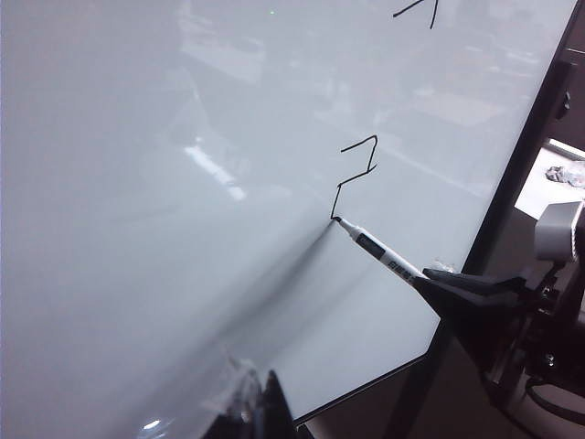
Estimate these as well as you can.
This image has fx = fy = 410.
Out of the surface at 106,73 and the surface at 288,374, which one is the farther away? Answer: the surface at 288,374
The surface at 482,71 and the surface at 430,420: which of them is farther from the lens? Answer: the surface at 430,420
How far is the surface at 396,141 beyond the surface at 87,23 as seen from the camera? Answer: 19.0 cm
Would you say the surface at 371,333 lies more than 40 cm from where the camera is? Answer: yes
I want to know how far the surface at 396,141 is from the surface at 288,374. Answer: 29.4 cm
